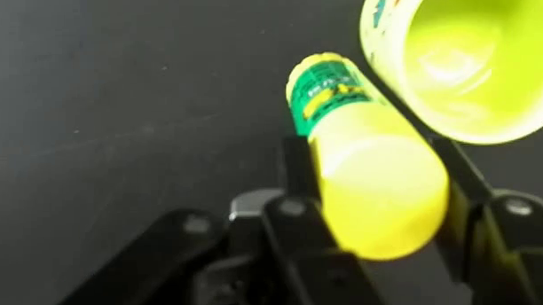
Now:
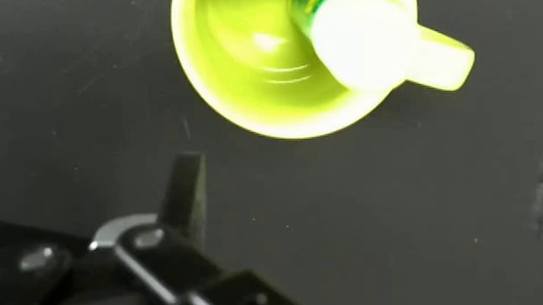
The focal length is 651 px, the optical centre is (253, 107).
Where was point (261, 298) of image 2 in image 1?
on the gripper
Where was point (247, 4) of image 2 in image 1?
[432, 45]
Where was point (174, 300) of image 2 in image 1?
on the gripper
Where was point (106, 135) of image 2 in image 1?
hidden
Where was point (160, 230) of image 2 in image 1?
on the gripper
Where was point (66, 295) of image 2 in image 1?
on the gripper
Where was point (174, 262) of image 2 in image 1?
on the gripper
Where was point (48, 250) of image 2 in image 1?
on the gripper
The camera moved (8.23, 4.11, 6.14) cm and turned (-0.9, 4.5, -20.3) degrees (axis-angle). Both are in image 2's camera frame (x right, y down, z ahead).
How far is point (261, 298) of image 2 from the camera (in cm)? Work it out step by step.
Same point in image 1: it moves with the camera, so can't triangulate
Depth ≈ 9.3 cm
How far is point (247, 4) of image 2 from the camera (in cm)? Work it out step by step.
Same point in image 1: (432, 45)
Lens distortion: small
Corrected for the turn = (432, 45) rotated by (0.9, -4.5, 20.3) degrees = (391, 92)
Parallax in x = 391 - 247 = 144 px
Pixels from centre = 391 - 253 = 138 px
Depth = (focal length · move right - pixels from centre · move ahead) / parallax = (651 · 8.23 - 138 · 6.14) / 144 = (5357.73 - 847.32) / 144 = 4510.41 / 144 = 31.3 cm
